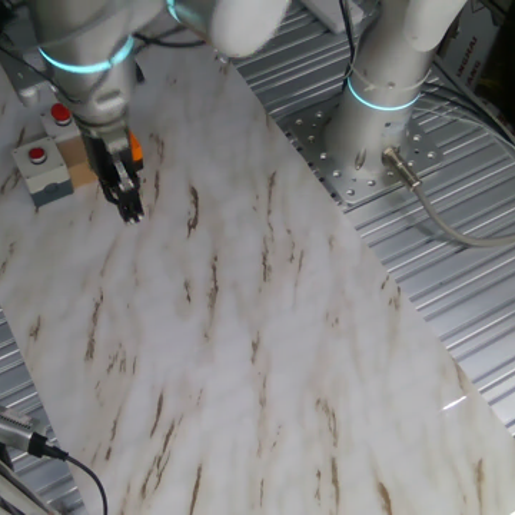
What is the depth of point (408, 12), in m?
0.91
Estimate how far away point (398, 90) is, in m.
1.05
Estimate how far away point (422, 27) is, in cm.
92.7
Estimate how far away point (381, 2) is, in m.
0.95
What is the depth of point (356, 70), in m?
1.07
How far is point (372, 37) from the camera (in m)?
1.00
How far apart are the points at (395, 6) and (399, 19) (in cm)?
2.0
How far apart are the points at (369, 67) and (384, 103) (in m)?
0.07
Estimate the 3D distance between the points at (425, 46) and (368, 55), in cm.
8.8
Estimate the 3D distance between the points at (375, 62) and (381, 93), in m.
0.06
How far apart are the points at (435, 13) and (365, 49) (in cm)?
13.7
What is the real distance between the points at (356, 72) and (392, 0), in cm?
16.1
